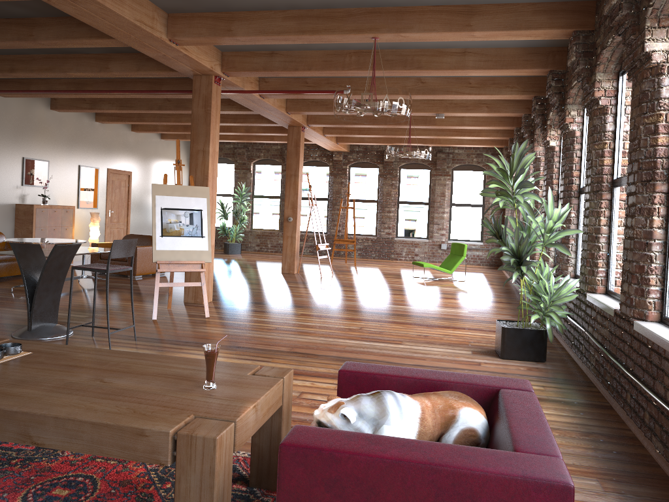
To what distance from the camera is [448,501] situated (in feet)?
5.48

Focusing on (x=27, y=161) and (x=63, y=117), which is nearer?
(x=27, y=161)

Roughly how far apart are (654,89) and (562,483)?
3.17m

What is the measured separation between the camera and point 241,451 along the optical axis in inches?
123

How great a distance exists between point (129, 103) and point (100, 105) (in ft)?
2.01

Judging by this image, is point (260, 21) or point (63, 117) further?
point (63, 117)

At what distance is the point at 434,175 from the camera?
16.2 meters

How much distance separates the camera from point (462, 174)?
53.3 ft

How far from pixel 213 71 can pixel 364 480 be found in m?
6.65

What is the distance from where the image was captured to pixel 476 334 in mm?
6636

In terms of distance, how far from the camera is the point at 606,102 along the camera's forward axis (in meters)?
5.24

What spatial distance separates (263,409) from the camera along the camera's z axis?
2375 mm

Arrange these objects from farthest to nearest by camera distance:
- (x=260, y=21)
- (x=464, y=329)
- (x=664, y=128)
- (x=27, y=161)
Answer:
(x=27, y=161), (x=464, y=329), (x=260, y=21), (x=664, y=128)

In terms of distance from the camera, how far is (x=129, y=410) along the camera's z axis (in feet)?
7.00

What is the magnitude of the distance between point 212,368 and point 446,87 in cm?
699

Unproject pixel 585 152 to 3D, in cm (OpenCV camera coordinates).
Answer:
(286, -82, 660)

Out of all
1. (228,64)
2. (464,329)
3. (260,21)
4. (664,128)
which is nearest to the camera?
(664,128)

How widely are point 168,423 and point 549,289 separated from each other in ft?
14.5

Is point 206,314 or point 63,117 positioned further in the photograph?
point 63,117

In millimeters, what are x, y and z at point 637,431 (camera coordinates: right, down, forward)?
(1911, 1305, 3653)

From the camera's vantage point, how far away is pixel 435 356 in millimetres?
5481

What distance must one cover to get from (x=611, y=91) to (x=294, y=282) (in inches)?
264

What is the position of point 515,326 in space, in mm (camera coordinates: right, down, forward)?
(1779, 1007, 5700)
